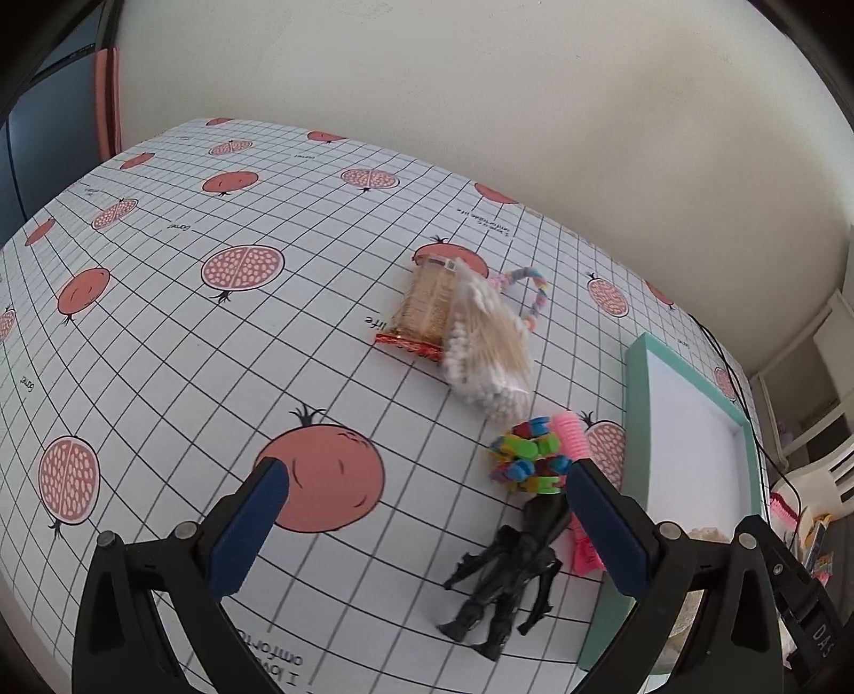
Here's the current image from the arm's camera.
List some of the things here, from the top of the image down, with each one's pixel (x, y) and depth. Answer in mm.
cotton swab bag: [487, 361], 190 mm
pink plastic comb: [567, 425], 192 mm
colorful puzzle toy: [530, 458], 159 mm
black toy figure: [519, 557], 138 mm
pink plastic comb: [585, 559], 157 mm

